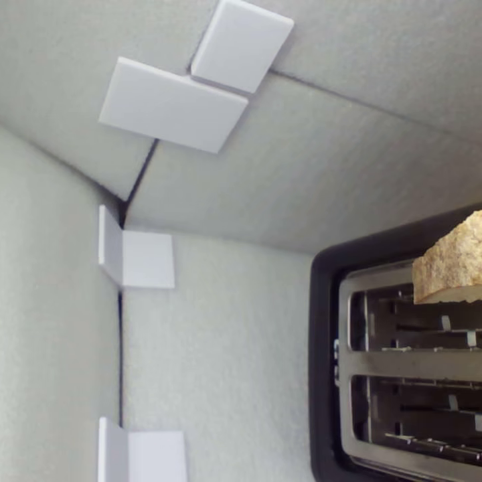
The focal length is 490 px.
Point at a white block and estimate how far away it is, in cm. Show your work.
Position in the image: (247, 32)
Opposite edges: (205, 31), (272, 61)
Size in the image = √((272 - 205)² + (61 - 31)²) = 73 px
Actual size ≈ 6.5 cm
Distance from the camera = focal length × actual size / size in the image = 490 × 6.5 / 73 = 43.6 cm
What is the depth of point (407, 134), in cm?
53.5
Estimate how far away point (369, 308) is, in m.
0.463
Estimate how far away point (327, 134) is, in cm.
52.2
